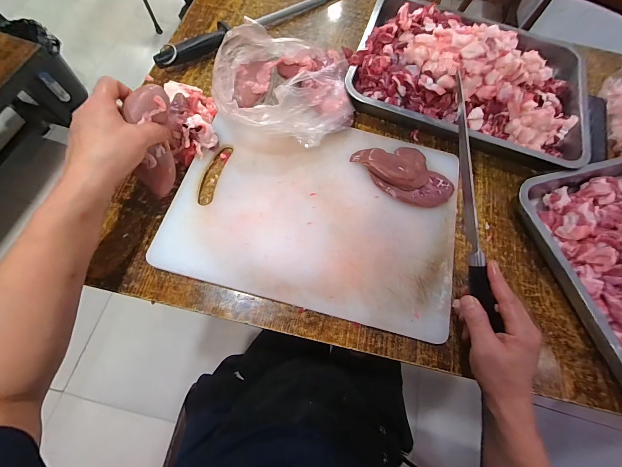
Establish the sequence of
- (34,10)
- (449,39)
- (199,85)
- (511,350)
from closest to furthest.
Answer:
(511,350)
(449,39)
(199,85)
(34,10)

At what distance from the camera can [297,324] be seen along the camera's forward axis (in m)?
0.344

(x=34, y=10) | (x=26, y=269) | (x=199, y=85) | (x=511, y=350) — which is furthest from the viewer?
(x=34, y=10)

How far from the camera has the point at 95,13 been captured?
1.503 metres

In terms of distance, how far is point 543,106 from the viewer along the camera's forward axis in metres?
0.437

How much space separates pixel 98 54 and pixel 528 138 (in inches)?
74.97

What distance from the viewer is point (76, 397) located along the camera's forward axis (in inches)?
35.04

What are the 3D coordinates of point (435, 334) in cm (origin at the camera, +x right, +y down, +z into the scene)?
(15.4, 12.5, 34.1)

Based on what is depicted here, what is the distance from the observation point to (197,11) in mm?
524

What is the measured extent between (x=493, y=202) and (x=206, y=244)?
1.419 ft

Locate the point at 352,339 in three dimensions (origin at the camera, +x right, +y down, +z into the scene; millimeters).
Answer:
(52, 131, 344)

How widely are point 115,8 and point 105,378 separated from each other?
1896mm

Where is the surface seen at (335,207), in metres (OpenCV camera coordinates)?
(0.035, -0.036, 0.393)

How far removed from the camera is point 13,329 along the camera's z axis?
0.239 meters

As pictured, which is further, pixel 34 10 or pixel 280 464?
pixel 34 10

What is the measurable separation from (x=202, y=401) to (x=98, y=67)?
1709mm

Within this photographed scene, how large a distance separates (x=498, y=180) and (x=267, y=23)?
0.509 m

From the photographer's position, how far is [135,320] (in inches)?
39.16

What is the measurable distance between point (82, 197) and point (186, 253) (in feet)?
0.401

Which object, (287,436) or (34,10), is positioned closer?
(287,436)

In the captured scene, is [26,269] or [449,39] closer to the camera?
[26,269]

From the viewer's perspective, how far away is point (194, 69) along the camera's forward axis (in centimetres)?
47.5

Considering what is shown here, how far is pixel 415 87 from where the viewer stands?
428mm
